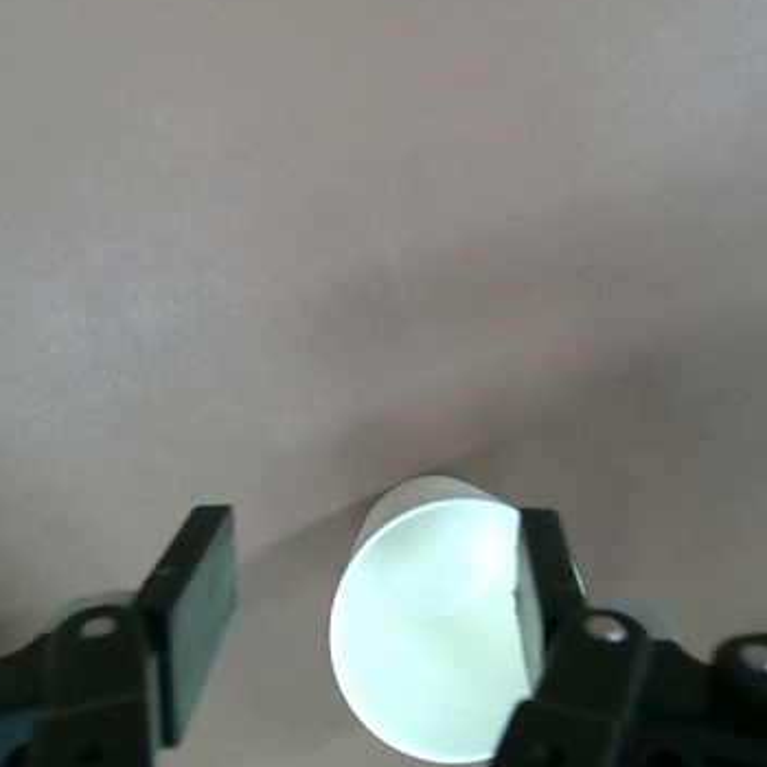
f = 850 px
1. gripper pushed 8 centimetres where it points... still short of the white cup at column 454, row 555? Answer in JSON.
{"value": true}
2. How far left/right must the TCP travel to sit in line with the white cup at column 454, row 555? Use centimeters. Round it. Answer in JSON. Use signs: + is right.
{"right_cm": 2}
